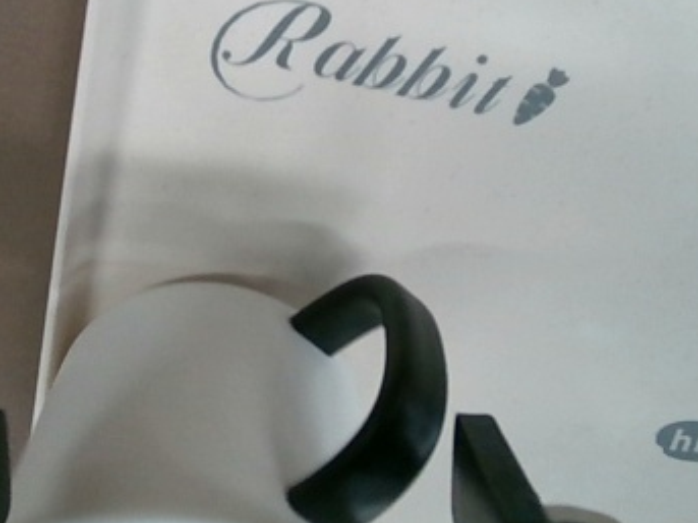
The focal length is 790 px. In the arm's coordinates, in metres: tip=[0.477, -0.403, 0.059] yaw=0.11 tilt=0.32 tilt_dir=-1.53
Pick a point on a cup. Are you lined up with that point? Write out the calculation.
Cup: pixel (202, 448)
Going straight down, the gripper lands at: (229, 459)
Gap right in the picture ≈ -0.005 m
Gap up in the picture ≈ 0.005 m
Picture right, in the arm's axes = (cos(yaw), sin(yaw)) = (cos(0.11), sin(0.11)) = (0.994, 0.110)
Picture up, in the arm's axes = (-sin(yaw), cos(yaw)) = (-0.110, 0.994)
Move = gap right * picture right + gap up * picture up = -0.005 * (0.994, 0.110) + 0.005 * (-0.110, 0.994) = (-0.006, 0.004) m
Goal = tip + move = (0.477, -0.403) + (-0.006, 0.004) = (0.471, -0.399) m
Distance to move = sqrt((-0.006)^2 + 0.004^2) = 0.007 m
Lined up (within 0.02 m)? 0.007 < 0.02, so yes
